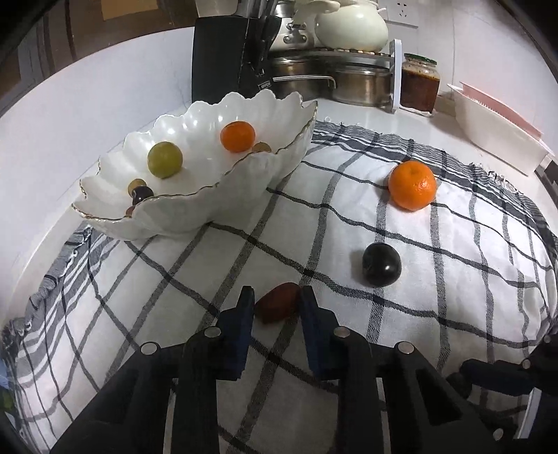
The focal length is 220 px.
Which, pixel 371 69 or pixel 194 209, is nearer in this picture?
pixel 194 209

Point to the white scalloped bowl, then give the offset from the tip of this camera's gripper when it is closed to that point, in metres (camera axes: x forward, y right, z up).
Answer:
(264, 161), offset (-0.004, -0.007, 0.082)

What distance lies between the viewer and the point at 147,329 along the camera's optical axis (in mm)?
127

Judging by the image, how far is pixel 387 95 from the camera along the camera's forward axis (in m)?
0.362

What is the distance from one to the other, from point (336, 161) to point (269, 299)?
180mm

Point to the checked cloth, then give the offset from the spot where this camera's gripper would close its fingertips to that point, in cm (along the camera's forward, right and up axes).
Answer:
[453,279], offset (-1.3, 13.3, 0.3)

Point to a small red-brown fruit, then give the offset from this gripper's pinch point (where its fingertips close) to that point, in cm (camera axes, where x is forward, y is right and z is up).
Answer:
(277,302), offset (-1.1, 0.0, -0.2)

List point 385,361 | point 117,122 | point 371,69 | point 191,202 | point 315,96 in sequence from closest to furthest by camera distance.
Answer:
point 385,361 < point 191,202 < point 117,122 < point 371,69 < point 315,96

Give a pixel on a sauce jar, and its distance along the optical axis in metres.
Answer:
(419,83), 0.301 metres

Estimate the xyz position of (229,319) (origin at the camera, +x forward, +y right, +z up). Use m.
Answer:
(0.090, -0.021, -0.037)

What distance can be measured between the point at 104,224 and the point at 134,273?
0.211 feet

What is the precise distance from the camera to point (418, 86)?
307mm

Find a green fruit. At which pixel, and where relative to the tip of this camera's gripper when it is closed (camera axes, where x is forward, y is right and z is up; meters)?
[164,159], offset (0.094, -0.137, 0.130)

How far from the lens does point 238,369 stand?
67 millimetres

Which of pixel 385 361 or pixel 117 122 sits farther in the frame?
pixel 117 122

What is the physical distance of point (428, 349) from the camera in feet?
0.306

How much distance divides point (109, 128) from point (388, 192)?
0.412 m

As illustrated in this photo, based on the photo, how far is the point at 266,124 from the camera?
26.2 centimetres

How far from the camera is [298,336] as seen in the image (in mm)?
117

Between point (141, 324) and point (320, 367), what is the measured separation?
0.136 m

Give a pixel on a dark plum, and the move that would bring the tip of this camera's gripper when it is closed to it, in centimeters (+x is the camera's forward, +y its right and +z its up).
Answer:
(381, 265), offset (-1.3, 6.3, 1.8)

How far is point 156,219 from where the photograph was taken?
0.118 m

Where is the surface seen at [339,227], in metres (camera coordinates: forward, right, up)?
(0.166, 0.050, 0.008)
